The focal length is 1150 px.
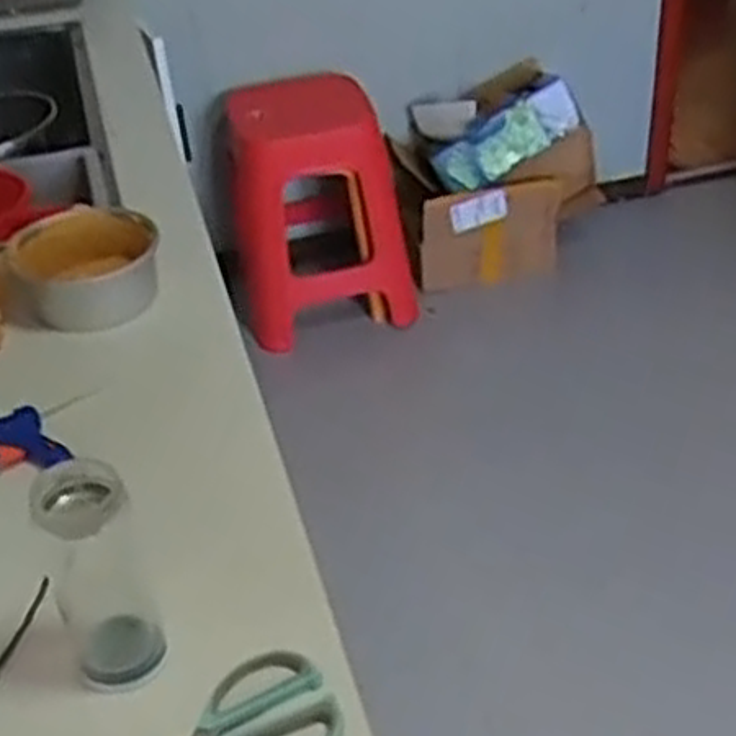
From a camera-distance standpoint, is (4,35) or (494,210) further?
(494,210)

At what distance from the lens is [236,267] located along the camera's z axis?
2.586 meters

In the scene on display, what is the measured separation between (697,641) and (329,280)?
1.133 metres

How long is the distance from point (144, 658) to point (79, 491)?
0.156 metres

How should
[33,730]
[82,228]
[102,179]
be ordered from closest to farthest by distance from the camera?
[33,730] < [82,228] < [102,179]

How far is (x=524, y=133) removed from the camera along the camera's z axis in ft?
8.450

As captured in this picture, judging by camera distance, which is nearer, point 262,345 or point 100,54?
point 100,54

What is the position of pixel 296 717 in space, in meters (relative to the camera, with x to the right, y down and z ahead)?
(-0.052, 0.257, 0.835)

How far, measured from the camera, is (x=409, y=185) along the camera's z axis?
2575 millimetres

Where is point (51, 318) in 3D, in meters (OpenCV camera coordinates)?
(-0.344, -0.054, 1.272)

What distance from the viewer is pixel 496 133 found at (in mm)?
2564

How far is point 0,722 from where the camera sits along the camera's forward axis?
864mm

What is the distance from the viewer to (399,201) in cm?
256.9

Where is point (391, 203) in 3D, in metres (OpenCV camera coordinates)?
(0.053, -0.361, 2.546)

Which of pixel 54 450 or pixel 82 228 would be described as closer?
pixel 54 450

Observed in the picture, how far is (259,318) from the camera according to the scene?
260.0cm

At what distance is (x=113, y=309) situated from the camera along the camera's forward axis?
1.250 meters

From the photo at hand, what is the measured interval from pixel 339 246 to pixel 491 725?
1227mm

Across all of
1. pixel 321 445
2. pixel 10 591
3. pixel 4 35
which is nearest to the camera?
pixel 10 591

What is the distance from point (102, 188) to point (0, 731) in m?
0.841

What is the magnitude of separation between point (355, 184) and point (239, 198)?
258 mm

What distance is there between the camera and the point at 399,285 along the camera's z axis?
2.630 metres

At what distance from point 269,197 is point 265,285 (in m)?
0.204
